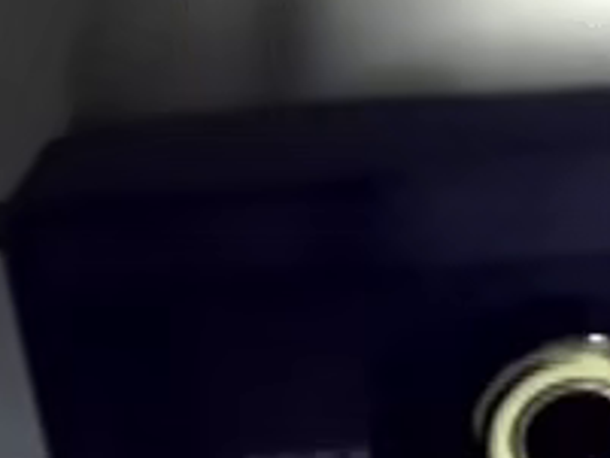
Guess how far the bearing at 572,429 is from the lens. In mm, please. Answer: 176 mm.
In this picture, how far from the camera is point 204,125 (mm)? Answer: 169 mm.
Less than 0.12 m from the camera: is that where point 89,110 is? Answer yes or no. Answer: No.
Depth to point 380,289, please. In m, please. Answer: 0.178 m.
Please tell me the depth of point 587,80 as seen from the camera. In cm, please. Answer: 17.1 cm.
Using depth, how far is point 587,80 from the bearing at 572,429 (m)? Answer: 0.054 m.
